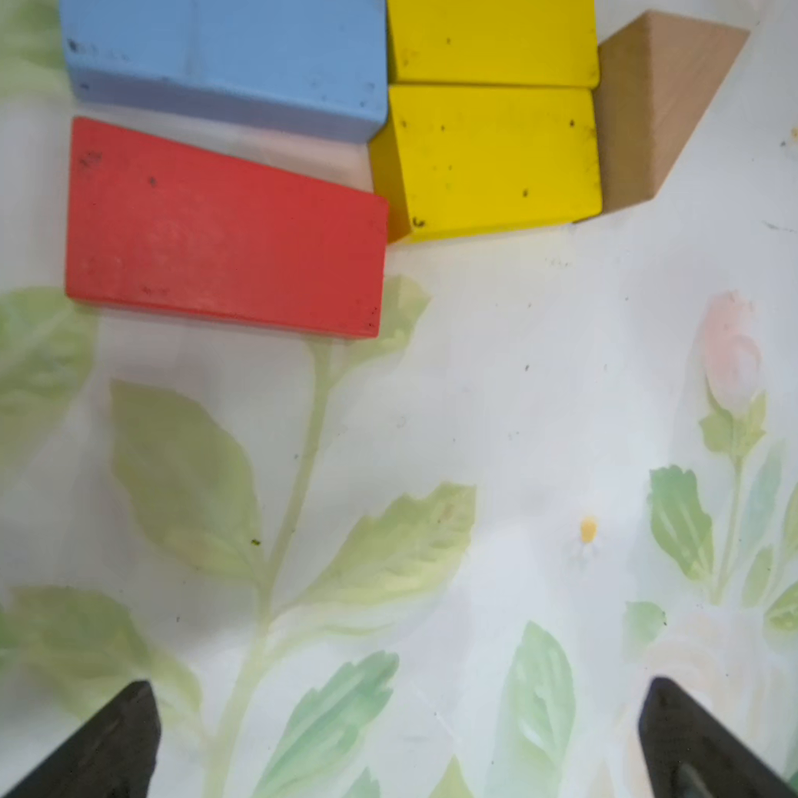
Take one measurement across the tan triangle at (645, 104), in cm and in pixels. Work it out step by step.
True size ≈ 2.7 cm
Endpoints: (601, 78), (692, 132)
Size in pixels = √((692 - 601)² + (132 - 78)²) = 106 px
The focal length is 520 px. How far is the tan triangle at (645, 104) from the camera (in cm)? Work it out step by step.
Depth = focal length × true size / size in pixels = 520 × 2.7 / 106 = 13.2 cm
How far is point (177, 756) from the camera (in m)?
0.121
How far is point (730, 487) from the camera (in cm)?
20.1
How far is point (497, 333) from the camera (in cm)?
14.8
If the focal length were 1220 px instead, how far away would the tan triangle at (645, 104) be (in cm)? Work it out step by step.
Depth = focal length × true size / size in pixels = 1220 × 2.7 / 106 = 31.1 cm
